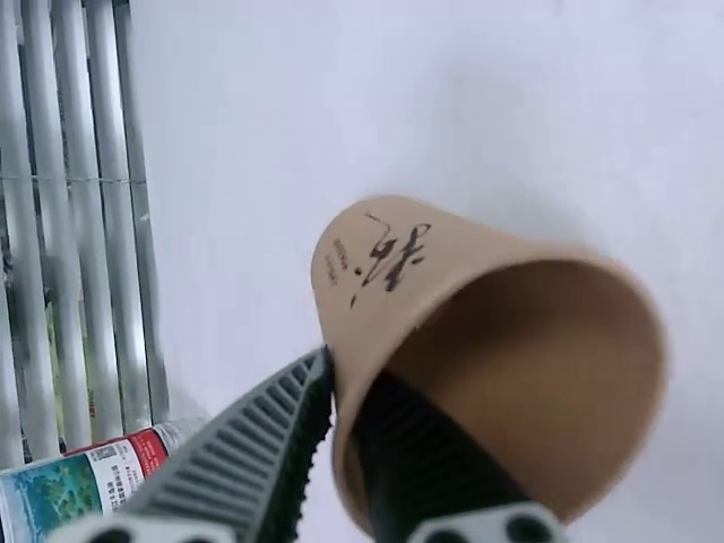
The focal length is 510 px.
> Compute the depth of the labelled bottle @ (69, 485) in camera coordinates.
around 0.336 m
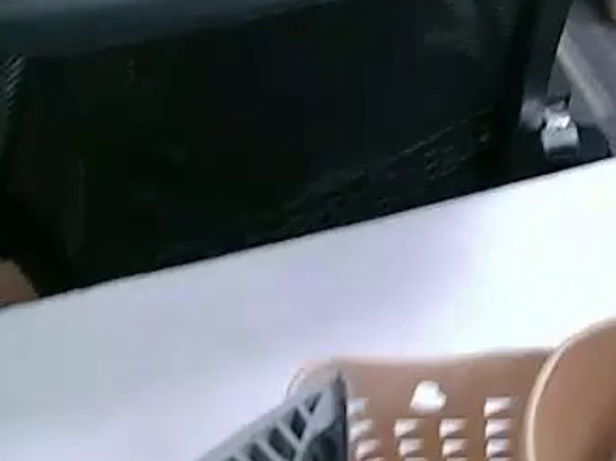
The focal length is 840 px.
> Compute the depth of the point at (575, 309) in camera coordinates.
around 0.425 m
